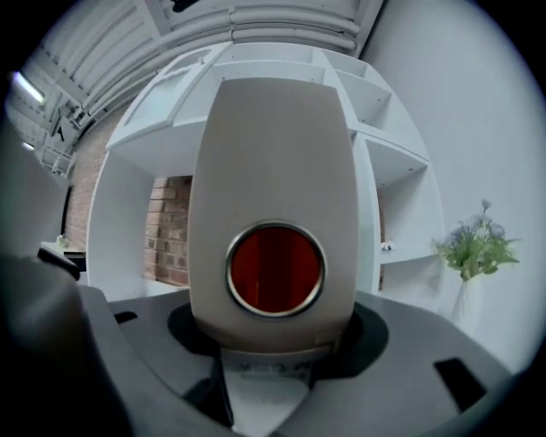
Question: Check: the surface at [386, 278] nearer than 700mm to camera? Reply YES or NO.
Answer: YES.

Question: Check: the surface at [176, 251] nearer than 300mm to camera? Reply YES or NO.
Answer: NO.

Question: Check: the surface at [365, 219] nearer than 90mm to camera? Reply YES or NO.
Answer: NO.

Question: Check: the surface at [306, 223] nearer than 20mm to camera? Reply YES or NO.
Answer: NO.

Question: Check: the surface at [374, 133] nearer than 400mm to camera? Reply YES or NO.
Answer: YES.

